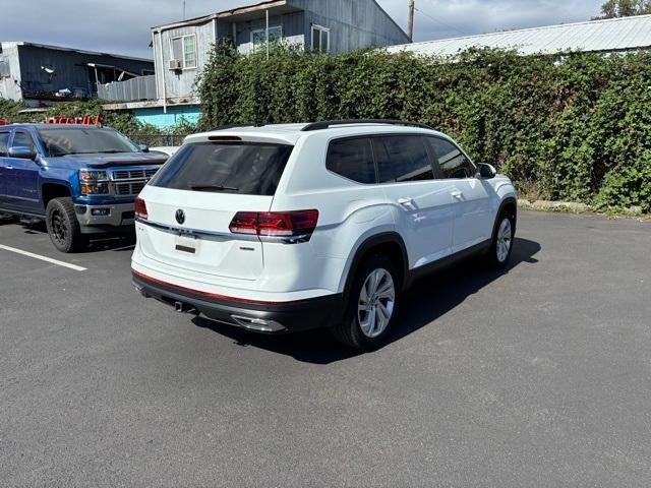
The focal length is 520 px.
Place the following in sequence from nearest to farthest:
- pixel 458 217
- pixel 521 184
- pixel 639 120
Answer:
pixel 458 217 < pixel 639 120 < pixel 521 184

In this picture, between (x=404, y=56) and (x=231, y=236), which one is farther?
(x=404, y=56)

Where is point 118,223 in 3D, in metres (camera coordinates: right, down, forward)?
(-2.90, -0.29, 7.25)

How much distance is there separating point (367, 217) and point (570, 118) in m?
8.24

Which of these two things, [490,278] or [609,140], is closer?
[490,278]

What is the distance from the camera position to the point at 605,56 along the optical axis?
34.0 feet

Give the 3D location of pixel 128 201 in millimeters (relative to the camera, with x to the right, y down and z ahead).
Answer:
(-2770, -594, 7285)

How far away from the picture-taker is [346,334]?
3.91 metres

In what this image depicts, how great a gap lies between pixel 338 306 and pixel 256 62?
13520mm

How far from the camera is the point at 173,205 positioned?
3.82 m

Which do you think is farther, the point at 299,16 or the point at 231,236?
the point at 299,16

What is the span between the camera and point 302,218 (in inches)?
134

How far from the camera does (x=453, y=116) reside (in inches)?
471

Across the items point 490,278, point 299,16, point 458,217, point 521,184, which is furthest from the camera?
point 299,16

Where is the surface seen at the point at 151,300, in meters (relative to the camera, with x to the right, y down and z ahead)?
(-1.83, 0.59, 5.44)

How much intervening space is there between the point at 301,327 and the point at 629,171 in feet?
29.3

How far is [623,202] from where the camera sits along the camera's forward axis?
10.1 metres

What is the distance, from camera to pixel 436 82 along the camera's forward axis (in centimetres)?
1205

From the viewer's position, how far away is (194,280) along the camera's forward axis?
3.71 meters

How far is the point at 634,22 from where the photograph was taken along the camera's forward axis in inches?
745

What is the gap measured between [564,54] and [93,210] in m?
9.49

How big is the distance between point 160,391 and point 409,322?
7.48 ft

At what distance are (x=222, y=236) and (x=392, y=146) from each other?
5.92 ft
